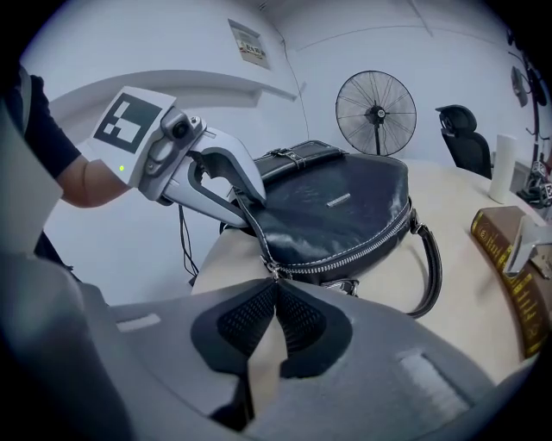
line length point 163,287 to the floor fan seen at 376,113: 76 inches.
real distance the bag seen at 337,212 to the silver zipper seen at 363,251: 2 inches.
larger camera distance the floor fan seen at 376,113 or point 290,226: The floor fan seen at 376,113.
distant one of the silver zipper seen at 363,251, the bag seen at 337,212: The bag.
point 216,274 observed depth: 8 inches.
distance from camera to point 304,106: 48 inches.
depth reading for point 163,287: 20 inches.
lens-to-point 288,153 distance: 9 inches.
